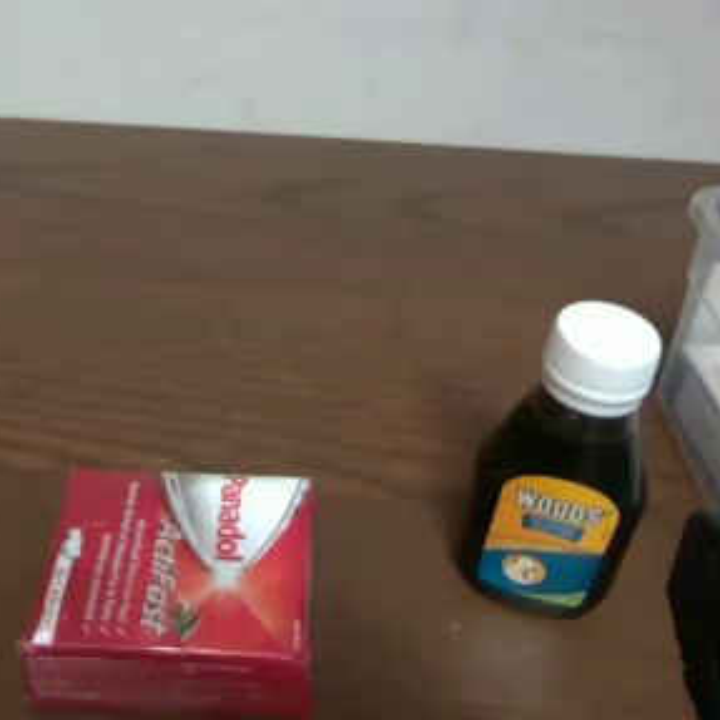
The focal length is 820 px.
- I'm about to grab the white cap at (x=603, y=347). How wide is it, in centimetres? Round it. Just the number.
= 3
